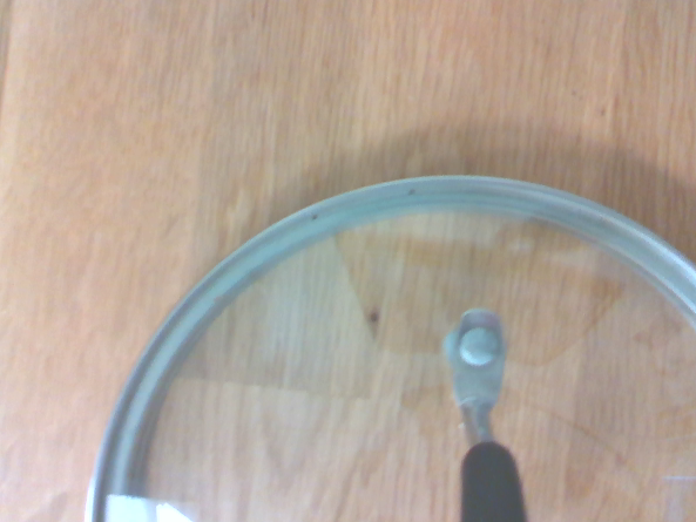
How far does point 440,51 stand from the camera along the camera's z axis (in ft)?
0.61

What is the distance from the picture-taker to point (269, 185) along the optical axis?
19.0cm

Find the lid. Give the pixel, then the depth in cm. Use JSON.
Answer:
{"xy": [332, 372], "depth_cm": 18.6}

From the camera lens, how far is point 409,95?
188 mm

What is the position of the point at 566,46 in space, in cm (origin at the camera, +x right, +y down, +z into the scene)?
(5.7, -5.6, 18.6)

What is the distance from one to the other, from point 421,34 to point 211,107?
0.06 meters

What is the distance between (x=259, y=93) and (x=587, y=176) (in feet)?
0.29

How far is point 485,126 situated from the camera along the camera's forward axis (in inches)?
7.36

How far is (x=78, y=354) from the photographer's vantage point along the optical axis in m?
0.19

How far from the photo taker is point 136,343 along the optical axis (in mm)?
191

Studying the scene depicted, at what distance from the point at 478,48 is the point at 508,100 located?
0.02m

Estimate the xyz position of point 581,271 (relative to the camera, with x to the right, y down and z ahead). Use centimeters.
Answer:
(6.0, 0.3, 18.2)

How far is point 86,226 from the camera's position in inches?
7.54

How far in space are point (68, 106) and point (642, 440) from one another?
17.3cm

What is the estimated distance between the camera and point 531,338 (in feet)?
0.60
